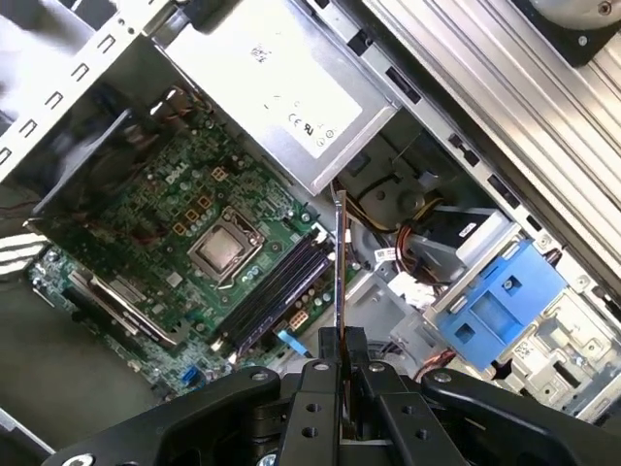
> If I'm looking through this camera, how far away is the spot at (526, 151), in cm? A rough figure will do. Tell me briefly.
The distance from the camera to the spot at (526, 151) is 40 cm.
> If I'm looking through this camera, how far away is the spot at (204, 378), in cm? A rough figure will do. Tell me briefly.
The distance from the camera to the spot at (204, 378) is 40 cm.
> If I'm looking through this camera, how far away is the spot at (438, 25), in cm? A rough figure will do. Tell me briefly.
The distance from the camera to the spot at (438, 25) is 39 cm.
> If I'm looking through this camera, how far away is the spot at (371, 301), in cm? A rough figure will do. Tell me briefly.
The distance from the camera to the spot at (371, 301) is 42 cm.
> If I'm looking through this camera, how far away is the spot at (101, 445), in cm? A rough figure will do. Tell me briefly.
The distance from the camera to the spot at (101, 445) is 8 cm.
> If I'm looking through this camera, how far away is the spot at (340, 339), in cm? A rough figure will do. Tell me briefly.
The distance from the camera to the spot at (340, 339) is 15 cm.
